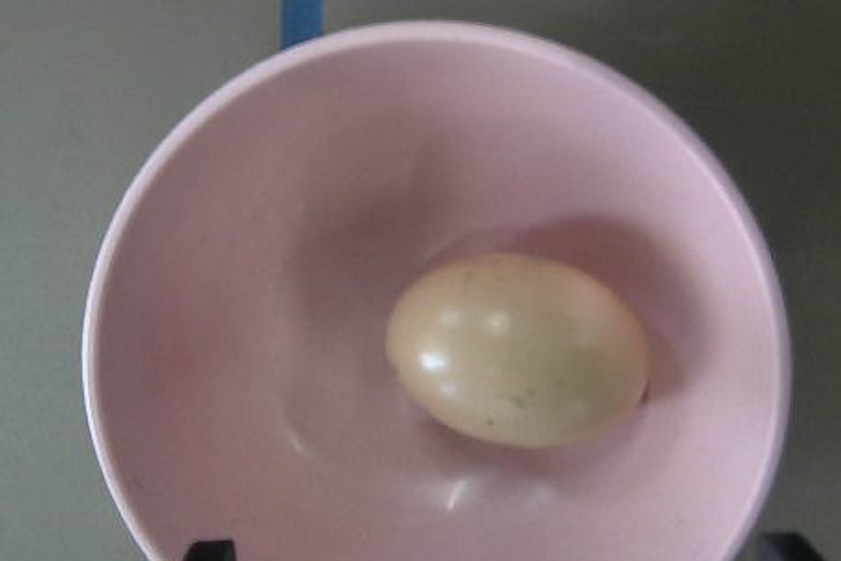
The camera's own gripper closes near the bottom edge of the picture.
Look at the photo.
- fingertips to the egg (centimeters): 4
